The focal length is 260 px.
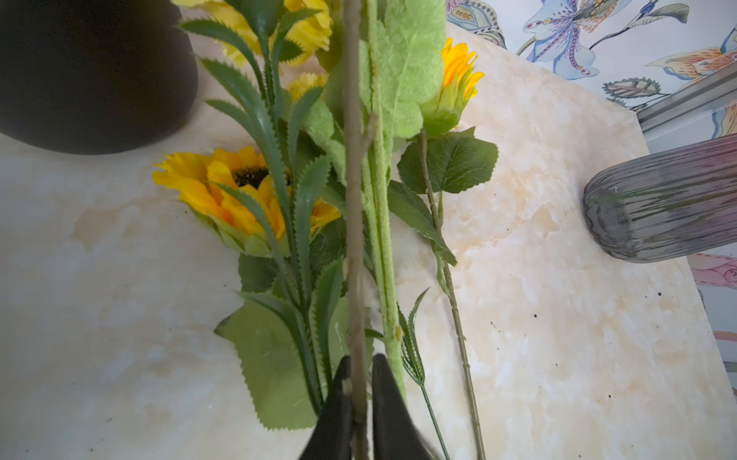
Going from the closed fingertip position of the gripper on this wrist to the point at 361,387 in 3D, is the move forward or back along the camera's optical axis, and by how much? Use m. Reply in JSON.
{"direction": "back", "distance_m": 0.019}

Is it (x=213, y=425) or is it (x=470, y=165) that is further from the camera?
(x=470, y=165)

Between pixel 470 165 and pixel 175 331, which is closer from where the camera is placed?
pixel 175 331

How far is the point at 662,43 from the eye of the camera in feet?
1.134

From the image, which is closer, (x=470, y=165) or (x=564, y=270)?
(x=470, y=165)

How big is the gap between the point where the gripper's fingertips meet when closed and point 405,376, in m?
0.085

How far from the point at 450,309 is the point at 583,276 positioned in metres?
0.174

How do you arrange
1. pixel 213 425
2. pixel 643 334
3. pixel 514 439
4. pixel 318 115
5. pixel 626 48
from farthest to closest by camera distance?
pixel 626 48 > pixel 643 334 > pixel 514 439 > pixel 213 425 > pixel 318 115

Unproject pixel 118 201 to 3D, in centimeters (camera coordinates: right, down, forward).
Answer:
(-12.7, -1.1, 13.2)

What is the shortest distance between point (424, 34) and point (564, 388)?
26.8 centimetres

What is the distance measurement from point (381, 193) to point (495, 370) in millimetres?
170

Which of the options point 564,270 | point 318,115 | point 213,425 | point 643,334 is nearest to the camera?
point 318,115

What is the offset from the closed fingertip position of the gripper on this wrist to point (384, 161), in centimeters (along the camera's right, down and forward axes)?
(0.8, -7.5, 1.1)

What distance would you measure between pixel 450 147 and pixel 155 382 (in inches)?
8.73

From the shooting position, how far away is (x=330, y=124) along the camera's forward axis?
10.4 centimetres

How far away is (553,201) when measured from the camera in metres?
0.275

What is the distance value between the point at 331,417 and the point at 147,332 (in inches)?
4.40

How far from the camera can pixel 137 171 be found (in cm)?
13.9

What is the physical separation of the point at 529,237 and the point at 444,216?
0.327ft

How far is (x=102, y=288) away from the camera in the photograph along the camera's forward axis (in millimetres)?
121

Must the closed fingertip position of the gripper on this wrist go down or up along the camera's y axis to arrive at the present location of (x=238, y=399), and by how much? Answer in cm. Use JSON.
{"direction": "down", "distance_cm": 3.2}

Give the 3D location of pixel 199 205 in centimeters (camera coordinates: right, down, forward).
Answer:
(-6.3, -0.7, 9.9)

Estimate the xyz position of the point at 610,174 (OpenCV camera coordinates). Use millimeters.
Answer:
(264, -50, 277)

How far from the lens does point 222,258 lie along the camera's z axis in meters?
0.143

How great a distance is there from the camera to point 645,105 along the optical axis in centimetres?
45.1

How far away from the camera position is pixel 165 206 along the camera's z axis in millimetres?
139

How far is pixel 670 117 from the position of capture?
1.422 feet
